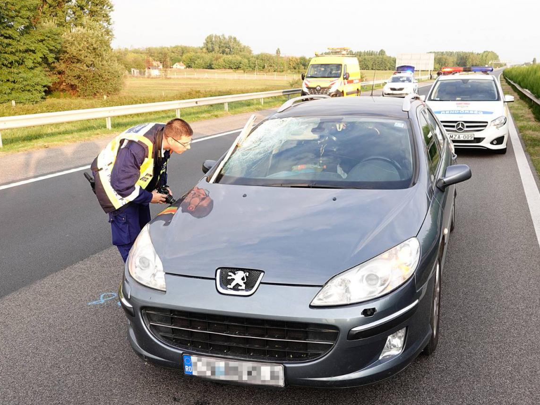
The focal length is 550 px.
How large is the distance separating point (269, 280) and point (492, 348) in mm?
1647

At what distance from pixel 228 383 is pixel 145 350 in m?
0.51

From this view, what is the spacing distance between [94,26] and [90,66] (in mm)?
3906

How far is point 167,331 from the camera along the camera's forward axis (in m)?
2.85

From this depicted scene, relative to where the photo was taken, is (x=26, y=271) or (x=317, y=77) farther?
(x=317, y=77)

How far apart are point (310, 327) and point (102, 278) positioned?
2.73 metres

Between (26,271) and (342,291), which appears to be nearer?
(342,291)

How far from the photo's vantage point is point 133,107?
57.3 feet

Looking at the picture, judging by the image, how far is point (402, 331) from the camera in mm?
2772

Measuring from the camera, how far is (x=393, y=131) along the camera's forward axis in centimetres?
436

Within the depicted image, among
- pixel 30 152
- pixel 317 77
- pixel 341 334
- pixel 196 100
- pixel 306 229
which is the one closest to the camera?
pixel 341 334

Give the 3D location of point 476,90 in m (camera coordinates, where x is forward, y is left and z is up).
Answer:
(12.29, -4.74, 2.56)

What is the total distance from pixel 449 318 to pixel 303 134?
182cm

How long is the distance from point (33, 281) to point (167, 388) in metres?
2.21

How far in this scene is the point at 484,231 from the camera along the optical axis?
5855mm

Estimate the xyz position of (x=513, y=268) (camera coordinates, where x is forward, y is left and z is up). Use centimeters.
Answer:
(473, -217, -58)

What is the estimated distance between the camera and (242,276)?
2.74m

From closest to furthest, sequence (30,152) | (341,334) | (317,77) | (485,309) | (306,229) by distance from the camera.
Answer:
(341,334) → (306,229) → (485,309) → (30,152) → (317,77)

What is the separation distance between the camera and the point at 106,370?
329cm

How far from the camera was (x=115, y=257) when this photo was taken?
17.5ft

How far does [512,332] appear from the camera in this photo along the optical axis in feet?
11.7

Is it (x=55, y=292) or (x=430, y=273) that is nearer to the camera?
(x=430, y=273)

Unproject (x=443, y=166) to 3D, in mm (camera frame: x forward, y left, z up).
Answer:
(4658, -1509, 316)
